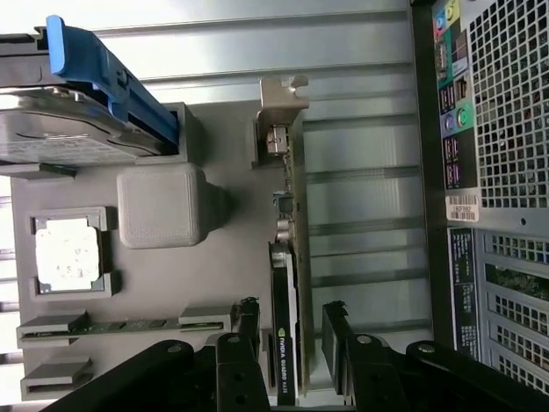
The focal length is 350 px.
Prompt: Estimate, in the real 3D scene, the distance from the upright gpu seen at (x=284, y=285) to the grey tray seen at (x=228, y=259).
A) 86 mm B) 20 mm C) 41 mm
Response: A

Prompt: Who is nearer to the camera, the upright gpu seen at (x=284, y=285) or the grey tray seen at (x=228, y=259)?
A) the upright gpu B) the grey tray
Response: A

Prompt: Depth to the spot at (x=188, y=71), please.
A) 556 mm B) 262 mm C) 1179 mm D) 124 mm
Response: B

Prompt: What depth does the camera see the spot at (x=123, y=316) at?
A) 255 mm B) 125 mm C) 1068 mm D) 522 mm
Response: A

Prompt: Please give distance of the spot at (x=317, y=297) from the spot at (x=241, y=40).
A) 381 mm B) 110 mm C) 708 mm D) 204 mm
Response: D

Prompt: I want to know how far the spot at (x=241, y=40) is from the camera.
A) 262 mm B) 882 mm C) 143 mm D) 481 mm
Response: A

Prompt: the camera and the spot at (x=428, y=178) more than 300 mm apart?
A) No B) Yes
Response: A

Prompt: what depth is the spot at (x=88, y=211) at
A) 111 mm B) 243 mm C) 533 mm
Response: B

